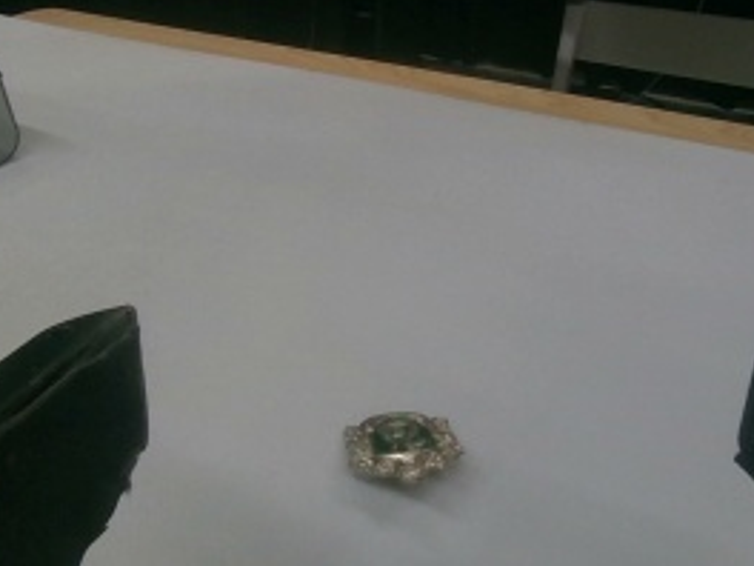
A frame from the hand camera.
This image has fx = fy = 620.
The small silvery jewelled brooch at (404, 450) width? No need to be exact. -> 3 centimeters.
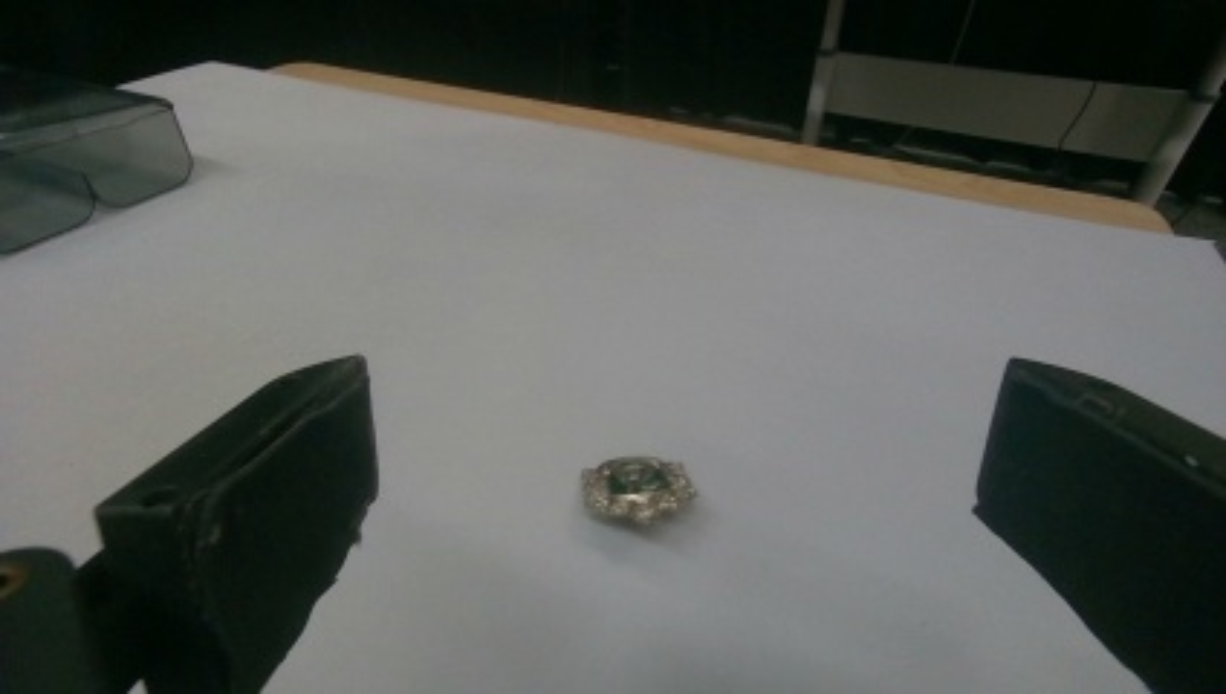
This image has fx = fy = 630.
The jewel at (640, 490) width? No need to be exact. -> 3 centimeters.
